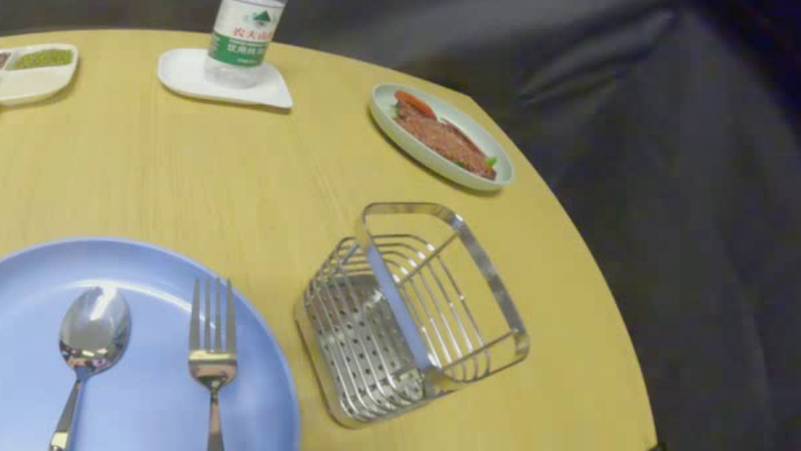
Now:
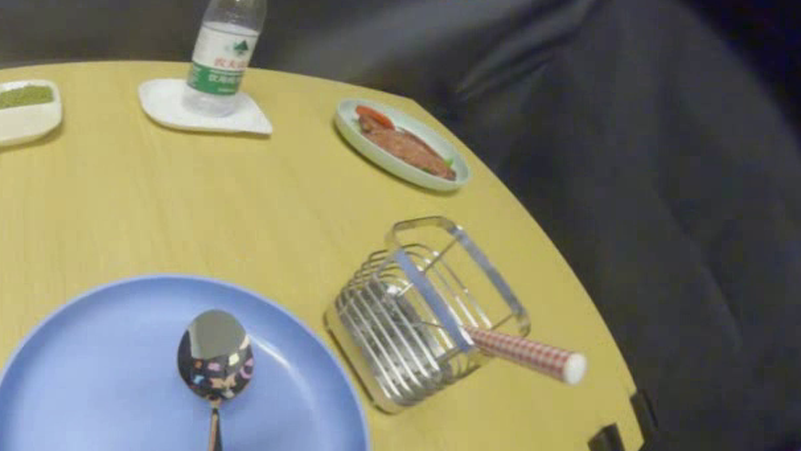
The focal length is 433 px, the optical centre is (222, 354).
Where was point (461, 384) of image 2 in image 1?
[438, 406]
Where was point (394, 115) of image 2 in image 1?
[438, 105]
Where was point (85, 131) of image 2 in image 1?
[94, 94]
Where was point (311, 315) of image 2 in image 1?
[279, 303]
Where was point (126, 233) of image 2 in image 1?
[101, 197]
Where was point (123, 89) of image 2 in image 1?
[145, 56]
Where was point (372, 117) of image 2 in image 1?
[411, 103]
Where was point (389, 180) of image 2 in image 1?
[418, 171]
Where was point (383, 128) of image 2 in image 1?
[422, 117]
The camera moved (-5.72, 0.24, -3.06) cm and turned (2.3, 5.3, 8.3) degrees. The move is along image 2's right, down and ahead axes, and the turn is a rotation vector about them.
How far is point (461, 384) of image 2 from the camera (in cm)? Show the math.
Match in image 1: (438, 406)
Lens distortion: too large to triangulate
Depth ≈ 31.2 cm
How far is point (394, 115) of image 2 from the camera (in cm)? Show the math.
Match in image 1: (438, 105)
Lens distortion: too large to triangulate
Depth ≈ 51.1 cm
